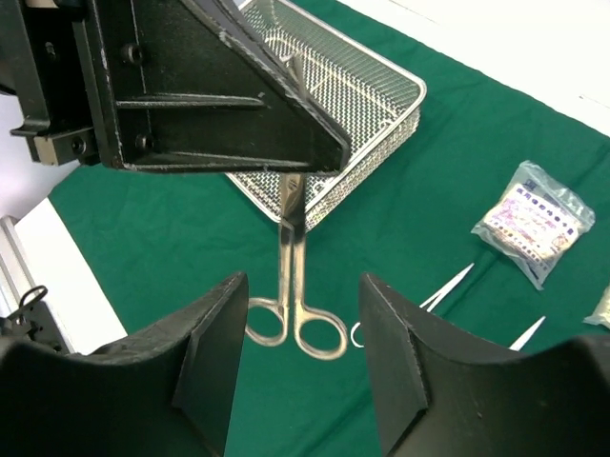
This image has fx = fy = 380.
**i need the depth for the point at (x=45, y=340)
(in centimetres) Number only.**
51

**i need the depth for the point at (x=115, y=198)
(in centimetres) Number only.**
59

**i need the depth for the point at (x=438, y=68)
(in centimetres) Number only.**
53

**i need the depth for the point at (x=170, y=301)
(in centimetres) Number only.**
50

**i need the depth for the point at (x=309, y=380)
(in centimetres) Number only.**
42

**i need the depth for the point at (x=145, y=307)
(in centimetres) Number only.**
50

